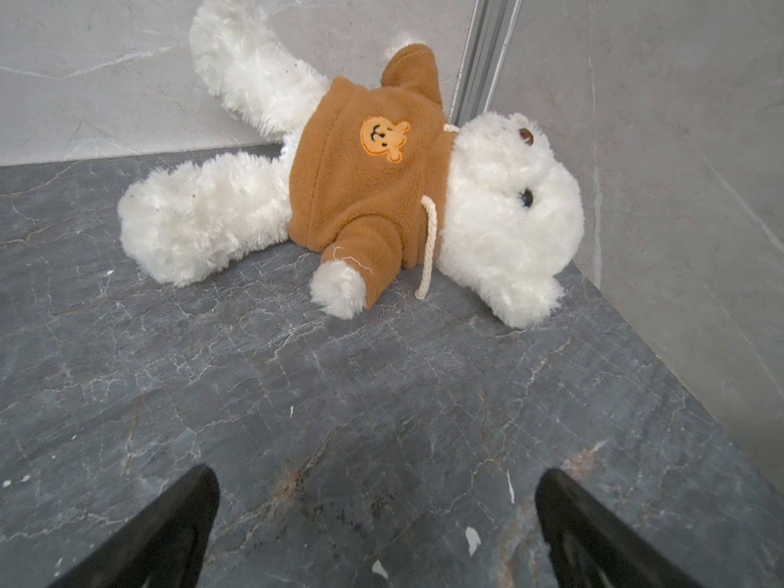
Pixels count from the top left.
I need to line up with the teddy bear located at [370, 187]. How far sideways? In cm, please. Use a full sentence.
The lateral offset of the teddy bear located at [370, 187] from the gripper fingertips is 0.3 centimeters left.
Measured only along the gripper's pointing direction, how far away from the fingertips is the teddy bear located at [370, 187]? In cm, please. Use a full sentence.
The forward distance from the fingertips along the tool axis to the teddy bear located at [370, 187] is 15.9 centimeters.
